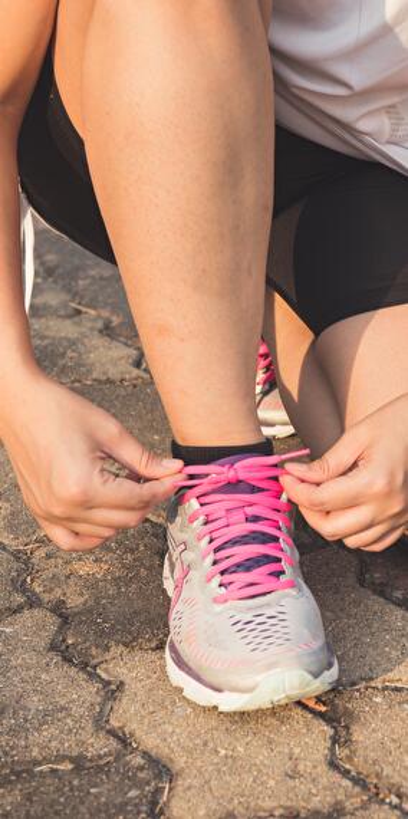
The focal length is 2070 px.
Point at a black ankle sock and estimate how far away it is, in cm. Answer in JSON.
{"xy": [219, 451], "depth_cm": 135.3}
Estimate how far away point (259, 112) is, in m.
1.34
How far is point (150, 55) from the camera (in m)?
1.30
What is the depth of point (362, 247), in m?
1.51
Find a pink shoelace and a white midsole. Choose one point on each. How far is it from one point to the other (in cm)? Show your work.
Pink shoelace: at (243, 523), depth ≈ 134.9 cm
White midsole: at (265, 688), depth ≈ 128.3 cm
Offset in the image plane ≈ 10.0 cm
Depth offset = 134.9 − 128.3 = 6.6 cm
Straight-line distance = √(offset in the image plane² + depth offset²) = √(10.0² + 6.6²) = 12.0 cm
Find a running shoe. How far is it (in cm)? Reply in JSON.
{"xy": [242, 591], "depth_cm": 132.8}
